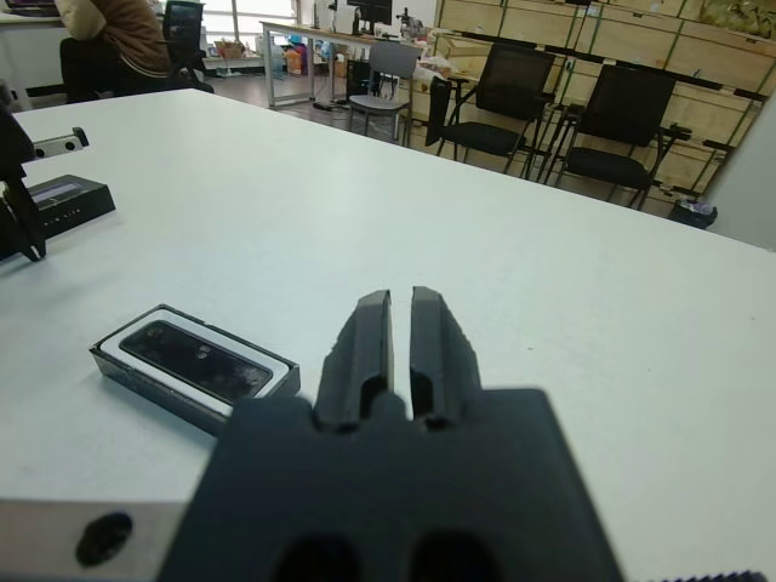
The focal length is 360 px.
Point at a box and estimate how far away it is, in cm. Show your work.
Location: (123, 365)
Edges: (174, 413), (214, 326)
Span in the image = √((214 - 174)² + (413 - 326)²) = 96 px
Actual span ≈ 5.3 cm
Distance = focal length × actual span / span in the image = 360 × 5.3 / 96 = 19.9 cm
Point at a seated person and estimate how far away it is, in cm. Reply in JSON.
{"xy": [115, 36], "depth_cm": 178.6}
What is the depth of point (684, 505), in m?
0.191
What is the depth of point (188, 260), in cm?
31.3
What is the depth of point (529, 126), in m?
2.347
